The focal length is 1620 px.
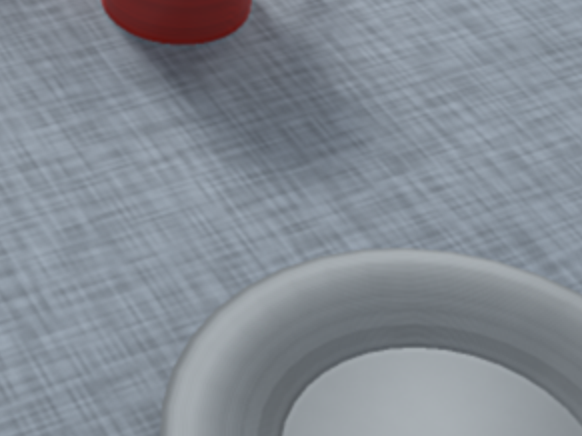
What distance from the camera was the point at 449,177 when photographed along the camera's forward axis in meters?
0.70

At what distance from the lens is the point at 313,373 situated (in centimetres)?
59.7

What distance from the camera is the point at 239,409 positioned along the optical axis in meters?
0.57

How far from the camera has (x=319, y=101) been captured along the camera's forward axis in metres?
0.72

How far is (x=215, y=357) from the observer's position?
586 millimetres

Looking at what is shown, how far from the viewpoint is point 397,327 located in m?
0.62

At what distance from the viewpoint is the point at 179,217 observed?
2.157 ft

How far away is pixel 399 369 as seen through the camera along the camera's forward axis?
606 mm
